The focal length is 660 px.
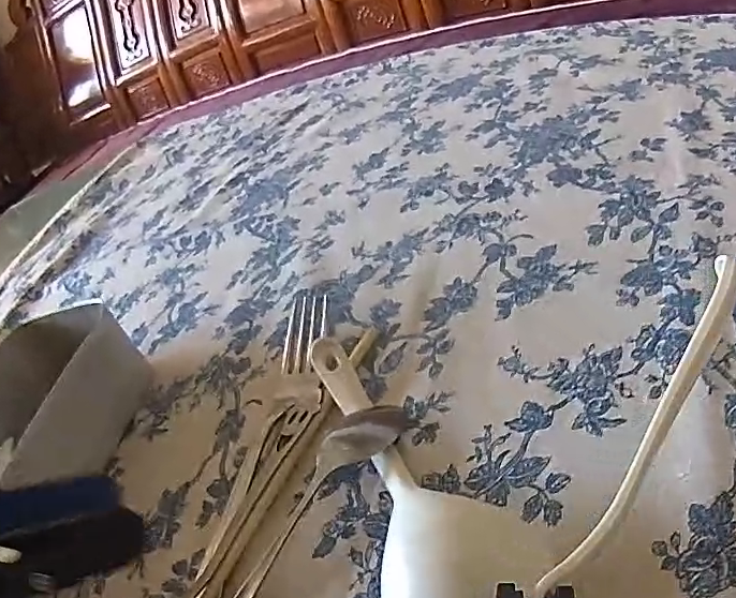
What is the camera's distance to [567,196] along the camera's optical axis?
0.360 m

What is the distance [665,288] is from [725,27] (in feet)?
1.372

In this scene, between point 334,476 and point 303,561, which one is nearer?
point 303,561

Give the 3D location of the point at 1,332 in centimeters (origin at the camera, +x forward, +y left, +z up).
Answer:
(58.0, 36.4, -1.1)

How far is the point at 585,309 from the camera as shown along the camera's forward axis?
280 mm

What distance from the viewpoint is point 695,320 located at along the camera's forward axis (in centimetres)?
24.6

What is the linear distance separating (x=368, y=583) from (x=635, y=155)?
0.963ft

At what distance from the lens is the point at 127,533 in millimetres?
181

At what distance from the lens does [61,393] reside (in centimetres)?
31.3

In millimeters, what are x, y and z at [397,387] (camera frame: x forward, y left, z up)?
(286, -13, -38)

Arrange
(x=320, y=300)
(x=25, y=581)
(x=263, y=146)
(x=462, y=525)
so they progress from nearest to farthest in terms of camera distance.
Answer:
(x=25, y=581) → (x=462, y=525) → (x=320, y=300) → (x=263, y=146)

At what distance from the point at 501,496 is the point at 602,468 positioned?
0.121 ft

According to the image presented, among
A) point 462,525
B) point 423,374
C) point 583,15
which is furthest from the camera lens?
point 583,15

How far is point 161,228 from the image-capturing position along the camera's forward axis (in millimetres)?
581

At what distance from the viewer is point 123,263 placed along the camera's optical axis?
54.5 centimetres

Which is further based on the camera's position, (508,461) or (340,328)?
(340,328)

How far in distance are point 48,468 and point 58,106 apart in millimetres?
1921

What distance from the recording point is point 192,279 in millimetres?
465

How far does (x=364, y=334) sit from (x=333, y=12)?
126.6 centimetres

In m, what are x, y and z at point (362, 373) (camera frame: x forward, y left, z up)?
(0.303, 0.003, -0.034)

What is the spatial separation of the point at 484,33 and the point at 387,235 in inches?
34.25

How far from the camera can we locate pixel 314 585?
222mm
